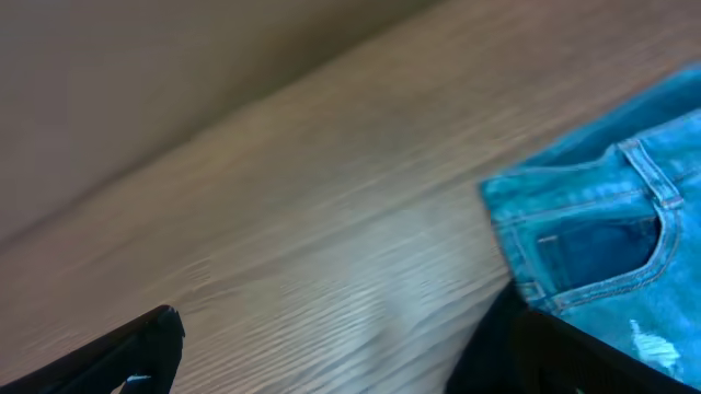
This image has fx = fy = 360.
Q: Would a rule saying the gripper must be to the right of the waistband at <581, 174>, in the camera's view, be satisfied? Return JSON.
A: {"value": "no"}
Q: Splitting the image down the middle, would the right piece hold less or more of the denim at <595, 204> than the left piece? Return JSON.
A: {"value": "more"}
